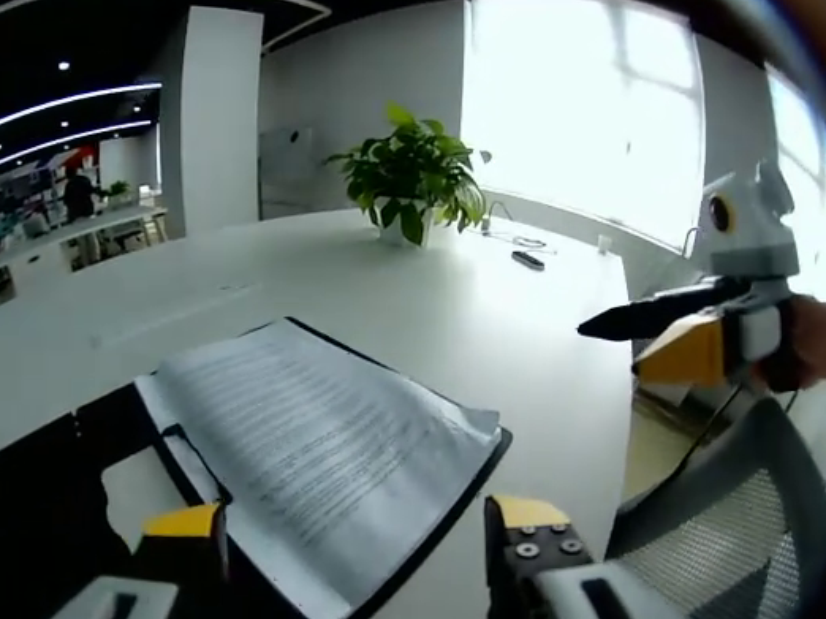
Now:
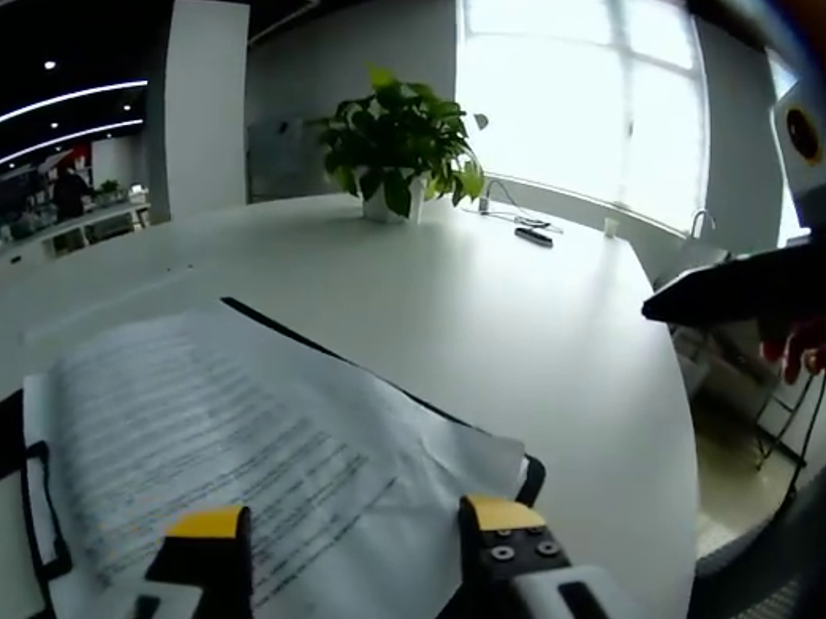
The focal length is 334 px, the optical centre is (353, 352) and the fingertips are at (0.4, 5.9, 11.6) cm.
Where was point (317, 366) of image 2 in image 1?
[372, 372]
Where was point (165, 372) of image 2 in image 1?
[267, 375]
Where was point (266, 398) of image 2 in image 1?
[344, 390]
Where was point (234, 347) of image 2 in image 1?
[310, 357]
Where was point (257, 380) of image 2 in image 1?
[334, 379]
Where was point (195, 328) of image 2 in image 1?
[276, 342]
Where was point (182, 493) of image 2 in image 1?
[306, 445]
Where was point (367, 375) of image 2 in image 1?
[405, 379]
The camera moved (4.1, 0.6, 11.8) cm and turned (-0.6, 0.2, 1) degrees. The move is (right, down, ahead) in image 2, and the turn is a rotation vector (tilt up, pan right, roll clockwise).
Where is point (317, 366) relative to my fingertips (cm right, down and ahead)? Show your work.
Match in image 1: (372, 372)
Lens distortion: small
Without the rotation = (372, 372) rotated by (0.6, -0.2, -1) degrees = (371, 368)
Parallax in x = 371 - 317 = 54 px
Pixels from centre = 371 - 353 = 18 px
Depth = (focal length * move right - pixels from centre * move ahead) / parallax = (334 * 4.1 - 18 * 11.8) / 54 = (1369.4 - 212.4) / 54 = 1157 / 54 = 21.4 cm
Right of the camera = (x - centre x) * depth / focal length = (317 - 353) * 21.4 / 334 = -2.3 cm
Down from the camera = (y - centre y) * depth / focal length = (366 - 352) * 21.4 / 334 = 0.9 cm
Offset = (right, down, depth) - fingertips = (-2.3, 0.9, 21.4) - (0.4, 5.9, 11.6) = (-2.7, -5.0, 9.8) cm
If I closed now, would that point be between the fingertips? no
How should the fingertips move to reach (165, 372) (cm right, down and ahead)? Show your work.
Match in image 1: (267, 375)
Lens distortion: too large to triangulate
Depth: about 19.9 cm
Right of the camera: about -12.7 cm
Down from the camera: about 1.4 cm
Offset = (right, down, depth) - fingertips = (-12.7, 1.4, 19.9) - (0.4, 5.9, 11.6) = (-13.1, -4.5, 8.3) cm
If I closed now, would that point be between the fingertips? no
